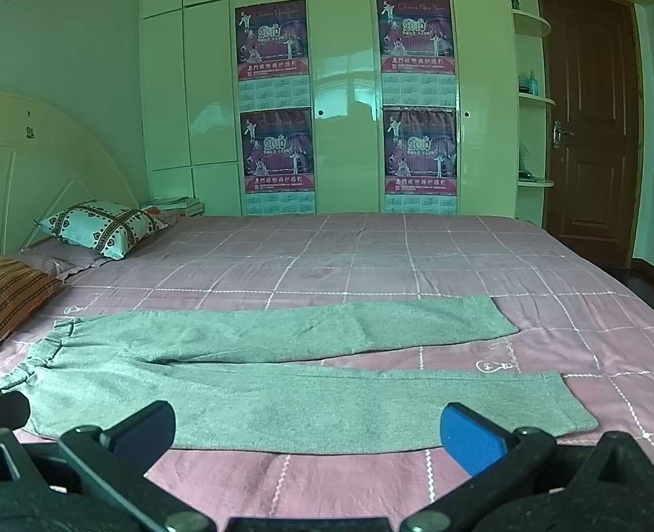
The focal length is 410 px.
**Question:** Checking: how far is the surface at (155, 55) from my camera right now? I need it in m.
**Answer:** 2.00 metres

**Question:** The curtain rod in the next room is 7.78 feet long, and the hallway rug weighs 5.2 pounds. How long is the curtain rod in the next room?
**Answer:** The curtain rod is 7.78 feet long.

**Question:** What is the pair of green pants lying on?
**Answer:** The bed

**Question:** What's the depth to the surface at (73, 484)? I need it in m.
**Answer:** 0.07 metres

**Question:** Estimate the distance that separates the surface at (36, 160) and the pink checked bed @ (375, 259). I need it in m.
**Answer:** 1.35 metres

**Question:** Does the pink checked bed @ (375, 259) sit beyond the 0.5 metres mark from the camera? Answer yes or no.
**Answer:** Yes

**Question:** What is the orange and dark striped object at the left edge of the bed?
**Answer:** It is a pillow.

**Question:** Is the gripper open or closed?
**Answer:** Open

